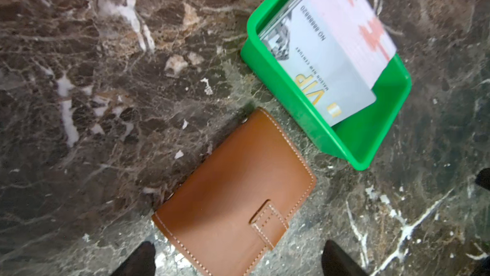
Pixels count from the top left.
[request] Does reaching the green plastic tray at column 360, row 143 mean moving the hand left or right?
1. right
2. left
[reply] 1
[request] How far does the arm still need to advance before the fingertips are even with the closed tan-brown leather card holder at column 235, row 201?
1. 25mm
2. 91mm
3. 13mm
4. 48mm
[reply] 4
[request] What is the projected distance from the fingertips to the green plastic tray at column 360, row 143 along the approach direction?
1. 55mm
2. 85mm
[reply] 2
